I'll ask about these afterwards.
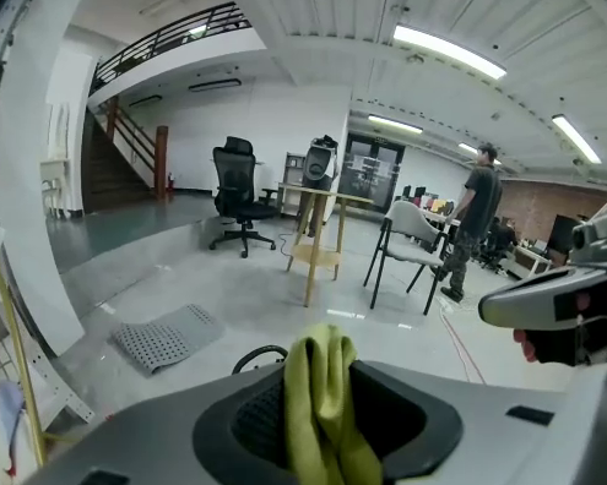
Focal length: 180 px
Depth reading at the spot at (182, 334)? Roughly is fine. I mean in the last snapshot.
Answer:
0.8 meters
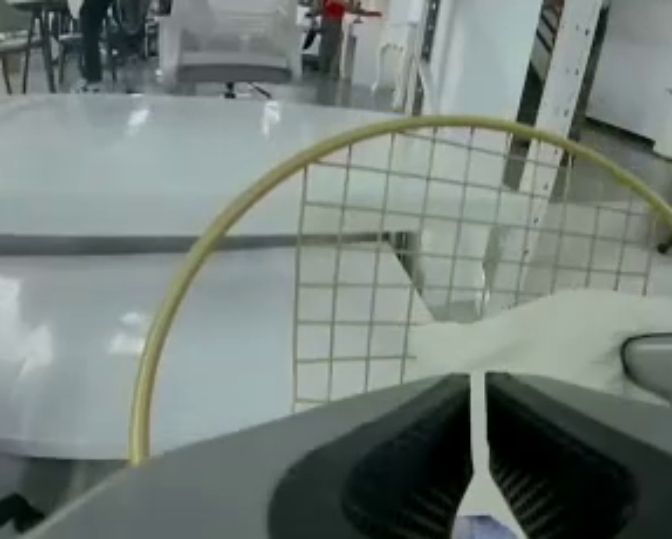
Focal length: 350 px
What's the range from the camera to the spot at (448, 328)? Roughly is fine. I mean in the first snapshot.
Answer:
1.1 meters
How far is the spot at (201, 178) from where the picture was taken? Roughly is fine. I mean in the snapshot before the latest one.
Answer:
4.3 meters
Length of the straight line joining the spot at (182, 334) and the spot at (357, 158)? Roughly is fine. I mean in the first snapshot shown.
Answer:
5.3 meters
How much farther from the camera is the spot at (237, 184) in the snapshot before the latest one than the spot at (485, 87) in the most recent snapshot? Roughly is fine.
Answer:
1.2 meters
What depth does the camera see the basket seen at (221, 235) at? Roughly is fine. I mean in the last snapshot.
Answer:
0.3 meters
